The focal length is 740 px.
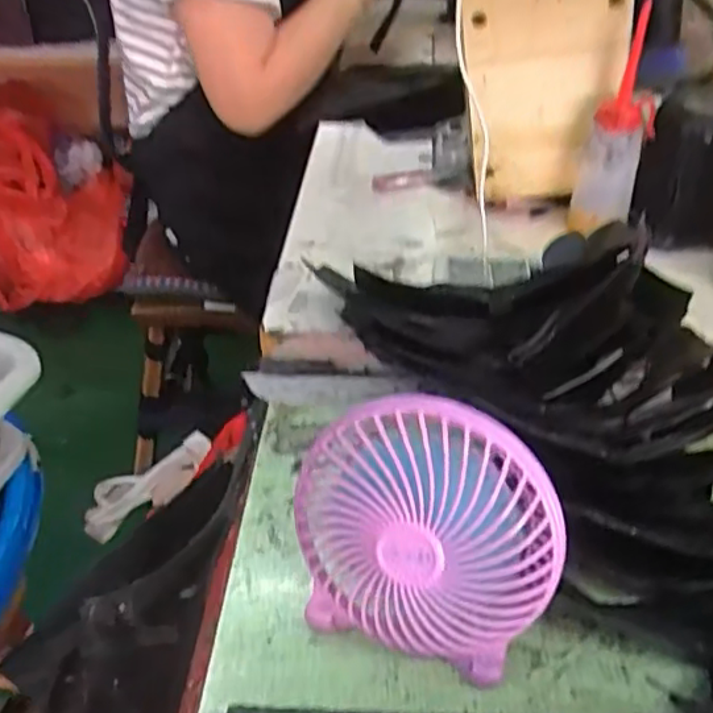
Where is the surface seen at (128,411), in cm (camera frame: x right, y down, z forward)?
(-47.2, 11.7, 156.0)

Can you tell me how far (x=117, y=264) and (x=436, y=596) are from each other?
1514mm

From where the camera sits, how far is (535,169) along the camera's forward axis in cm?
67.8

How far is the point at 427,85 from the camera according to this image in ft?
2.91

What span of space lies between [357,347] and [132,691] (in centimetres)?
29.1

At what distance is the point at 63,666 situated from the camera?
0.52m

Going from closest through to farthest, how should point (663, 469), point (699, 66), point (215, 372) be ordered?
point (663, 469) → point (699, 66) → point (215, 372)

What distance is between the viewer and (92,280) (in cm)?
176.8

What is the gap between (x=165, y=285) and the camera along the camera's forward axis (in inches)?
43.70

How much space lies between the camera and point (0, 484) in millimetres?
681

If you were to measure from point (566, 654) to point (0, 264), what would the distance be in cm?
186.1

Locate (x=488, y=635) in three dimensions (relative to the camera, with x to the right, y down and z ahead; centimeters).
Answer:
(6.3, 13.3, 34.1)

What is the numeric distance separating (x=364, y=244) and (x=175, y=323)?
550 mm

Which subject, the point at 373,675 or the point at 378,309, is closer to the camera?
the point at 373,675

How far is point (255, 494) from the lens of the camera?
18.51 inches

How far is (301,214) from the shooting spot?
720mm

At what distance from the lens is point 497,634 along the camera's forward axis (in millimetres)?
341

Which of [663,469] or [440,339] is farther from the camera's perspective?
[440,339]

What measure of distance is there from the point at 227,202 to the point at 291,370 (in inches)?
21.82

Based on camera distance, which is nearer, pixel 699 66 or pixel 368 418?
pixel 368 418

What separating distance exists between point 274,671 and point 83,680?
22.1 cm

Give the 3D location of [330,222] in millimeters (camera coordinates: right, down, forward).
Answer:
(-24, -125, 696)

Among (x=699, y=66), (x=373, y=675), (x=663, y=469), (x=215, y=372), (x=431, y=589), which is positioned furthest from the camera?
(x=215, y=372)
